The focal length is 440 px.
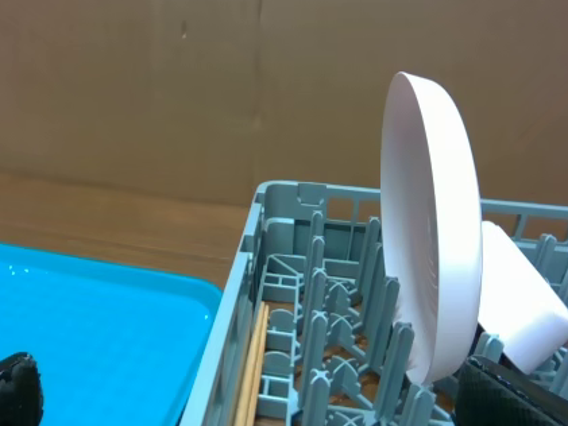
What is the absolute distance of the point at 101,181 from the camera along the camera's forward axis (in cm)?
67.5

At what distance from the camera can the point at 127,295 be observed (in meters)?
0.417

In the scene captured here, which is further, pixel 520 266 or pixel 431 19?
pixel 431 19

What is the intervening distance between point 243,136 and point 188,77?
0.361ft

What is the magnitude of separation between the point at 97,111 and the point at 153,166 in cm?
11.4

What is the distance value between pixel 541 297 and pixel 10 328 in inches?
16.16

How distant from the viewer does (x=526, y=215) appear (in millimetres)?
452

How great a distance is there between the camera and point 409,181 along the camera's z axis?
0.300m

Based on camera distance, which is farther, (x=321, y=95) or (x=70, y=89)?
(x=70, y=89)

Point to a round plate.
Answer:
[433,247]

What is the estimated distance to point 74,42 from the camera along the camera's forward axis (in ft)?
1.954

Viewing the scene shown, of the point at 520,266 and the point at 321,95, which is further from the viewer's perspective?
the point at 321,95

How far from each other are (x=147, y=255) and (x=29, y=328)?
157 mm

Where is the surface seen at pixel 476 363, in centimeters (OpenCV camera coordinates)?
(3.9, 3.0, 9.1)

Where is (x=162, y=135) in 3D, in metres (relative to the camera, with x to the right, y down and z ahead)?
(-0.178, -0.113, 0.629)

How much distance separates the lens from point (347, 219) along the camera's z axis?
0.483 m

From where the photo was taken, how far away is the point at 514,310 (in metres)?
0.295

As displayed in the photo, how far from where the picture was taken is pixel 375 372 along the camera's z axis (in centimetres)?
34.2
